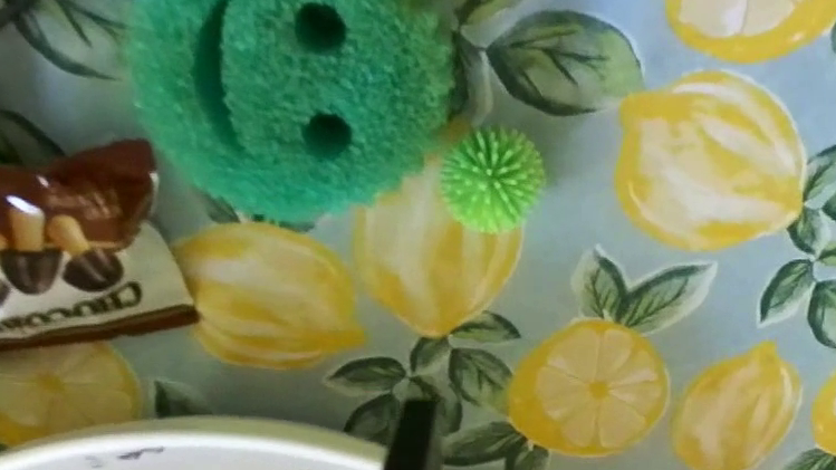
**Does the small green spiky ball have a width larger than 86 mm? Write 1 for yes and 0 for no.**
0

**What's the distance from my viewpoint to the green sponge? Report lengths in millimeters.**
251 mm.

**I'd like the distance from the camera to the small green spiky ball. Report lengths in millimeters.**
284 mm.

